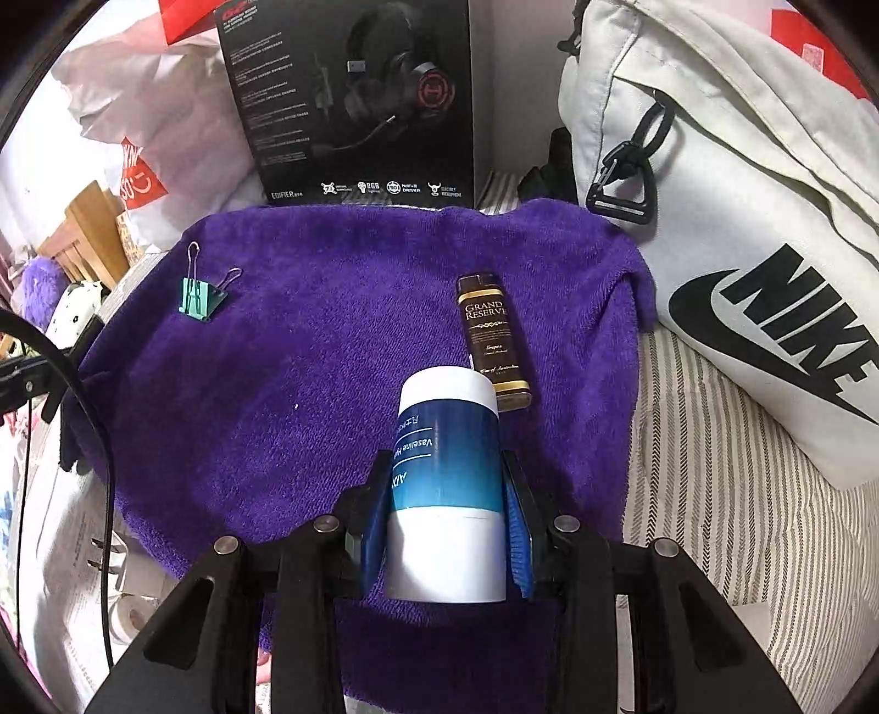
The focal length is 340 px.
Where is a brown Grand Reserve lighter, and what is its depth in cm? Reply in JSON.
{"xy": [491, 341], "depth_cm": 15.0}
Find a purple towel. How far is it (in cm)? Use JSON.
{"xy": [329, 357], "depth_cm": 16.3}
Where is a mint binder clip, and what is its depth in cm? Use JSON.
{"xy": [197, 299], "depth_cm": 18.4}
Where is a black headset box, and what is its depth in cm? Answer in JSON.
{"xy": [356, 104], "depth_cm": 18.1}
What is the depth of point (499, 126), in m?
0.250
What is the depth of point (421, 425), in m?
0.103
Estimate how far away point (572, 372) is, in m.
0.145
